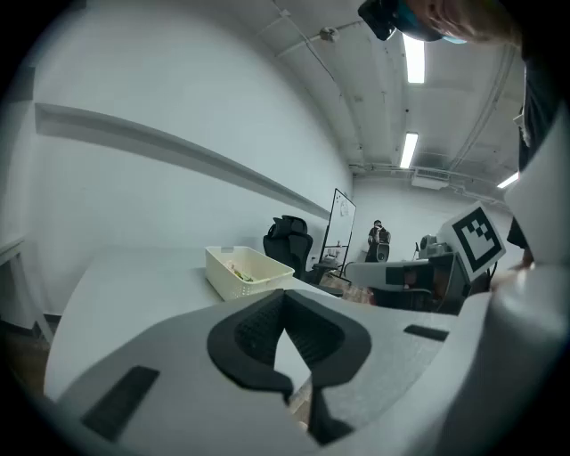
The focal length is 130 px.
Which one is farther, camera-wise: point (x=236, y=256) or the flowers located at (x=242, y=273)? point (x=236, y=256)
Tell me the distance from the viewpoint to point (x=318, y=115). Use m. Just the number. 1.91
Determine the distance from point (x=373, y=168) to the flowers located at (x=242, y=273). Use m. Just the number. 4.22
what depth is point (x=373, y=168) at
Use m. Just the number. 3.24
Need the farther of point (x=338, y=187) and point (x=325, y=155) from the camera. point (x=338, y=187)
depth from camera for point (x=343, y=221)
Use m. Just the number. 2.30
If I'm looking through this camera, how far away is point (x=175, y=295)? Use m. Just the number. 0.37
how far between point (x=325, y=155) and point (x=343, y=221)
Use m. Just the number. 1.28
